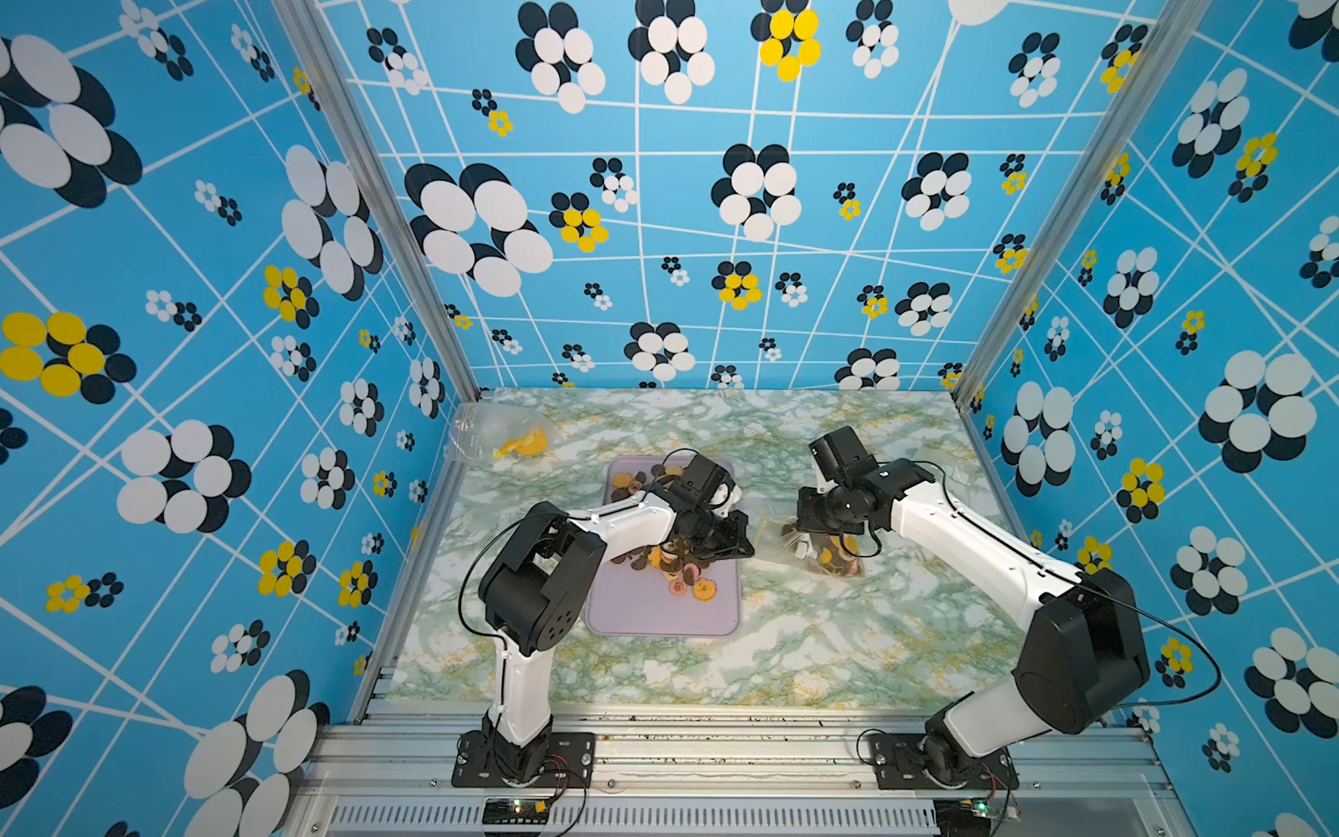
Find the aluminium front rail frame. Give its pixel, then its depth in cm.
(676, 771), 74.8 cm
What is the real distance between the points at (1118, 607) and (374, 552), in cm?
102.9
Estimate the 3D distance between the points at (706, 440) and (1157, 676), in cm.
83.3
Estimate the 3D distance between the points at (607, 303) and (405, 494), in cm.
55.5
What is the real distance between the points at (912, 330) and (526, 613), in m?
0.99
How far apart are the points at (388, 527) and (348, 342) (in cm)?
33.6
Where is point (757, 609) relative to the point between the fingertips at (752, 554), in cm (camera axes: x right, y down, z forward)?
0.8, 9.6, -1.0
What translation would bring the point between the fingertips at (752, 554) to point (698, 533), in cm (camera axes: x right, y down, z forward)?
-9.8, -5.6, -10.6
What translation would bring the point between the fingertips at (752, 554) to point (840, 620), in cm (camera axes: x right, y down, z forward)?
15.2, 11.1, -1.9
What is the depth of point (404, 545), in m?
1.01
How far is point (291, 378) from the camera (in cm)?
71.1
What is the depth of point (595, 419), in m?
1.18
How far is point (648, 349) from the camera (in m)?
1.18
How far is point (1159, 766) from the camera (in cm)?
75.2
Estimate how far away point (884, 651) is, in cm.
85.5
